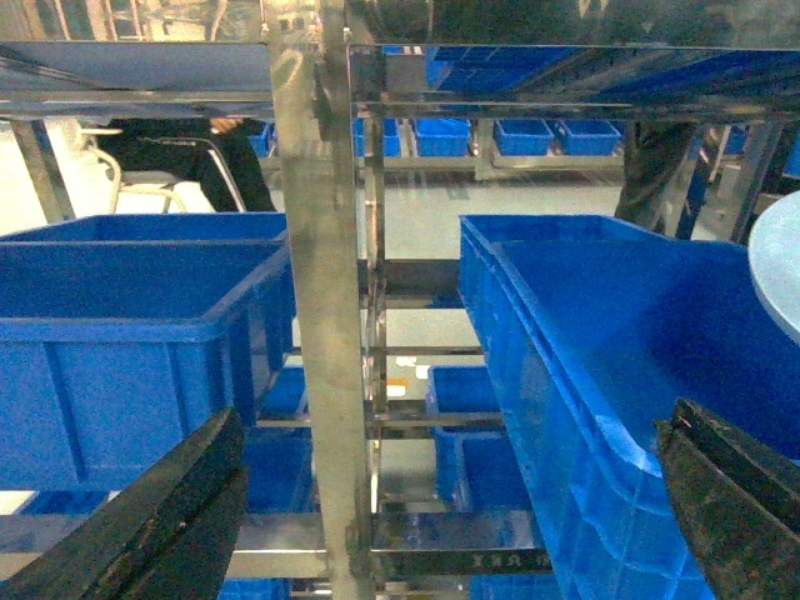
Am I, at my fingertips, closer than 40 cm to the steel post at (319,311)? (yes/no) yes
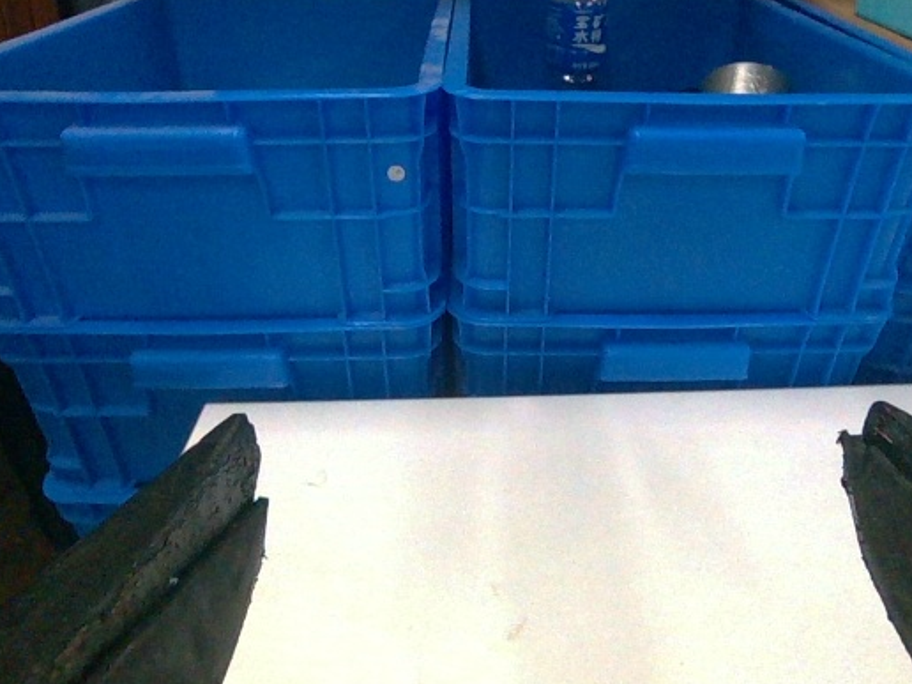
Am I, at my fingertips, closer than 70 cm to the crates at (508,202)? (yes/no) yes
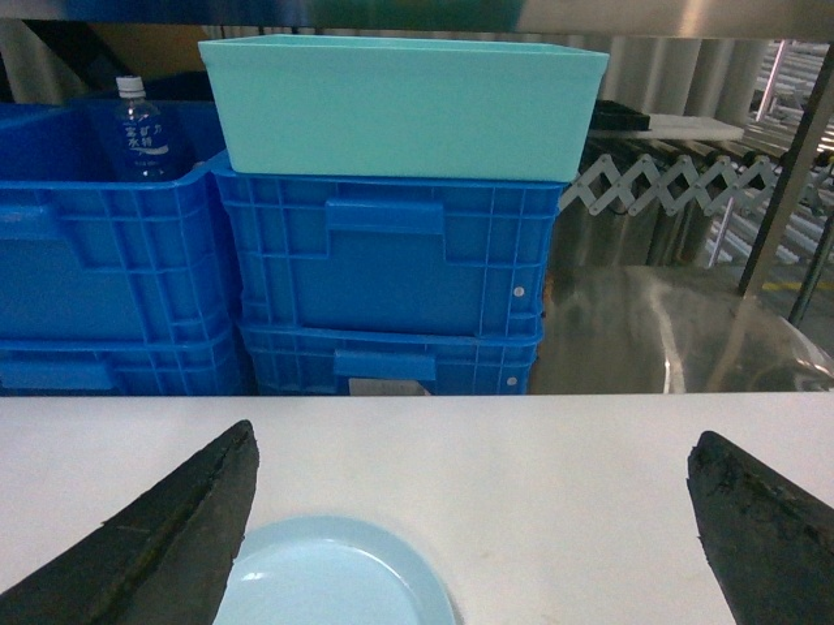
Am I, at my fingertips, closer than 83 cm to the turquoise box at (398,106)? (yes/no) yes
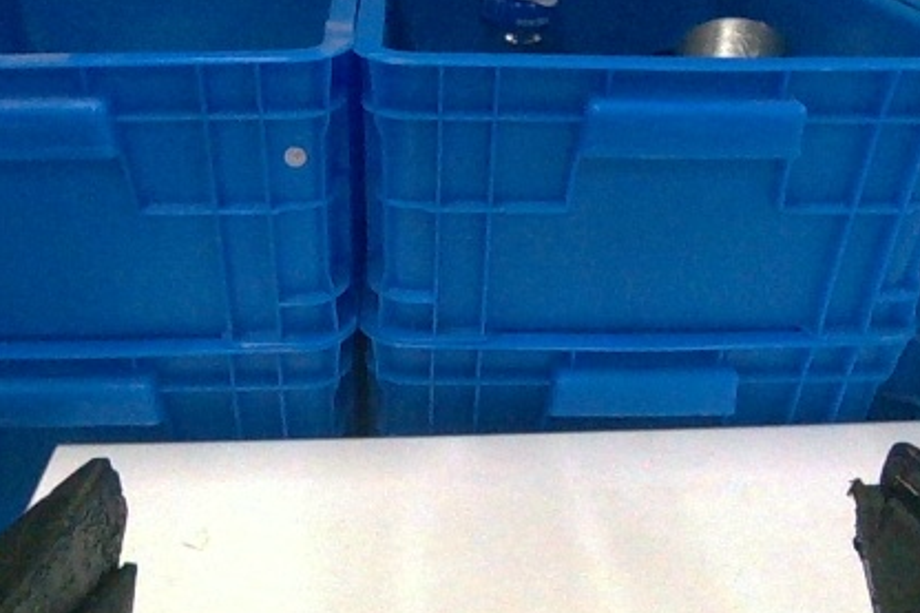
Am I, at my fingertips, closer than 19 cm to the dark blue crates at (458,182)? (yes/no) no
